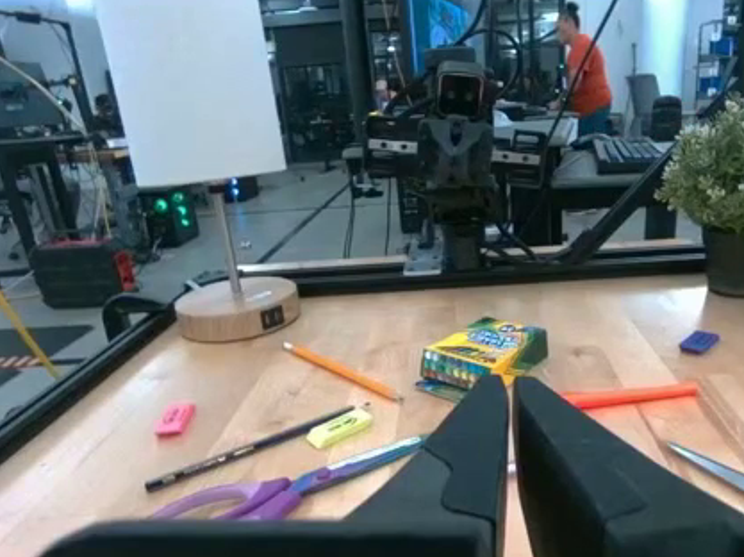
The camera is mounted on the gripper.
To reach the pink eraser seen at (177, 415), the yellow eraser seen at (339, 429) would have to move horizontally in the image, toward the left.
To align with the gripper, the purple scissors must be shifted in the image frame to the right.
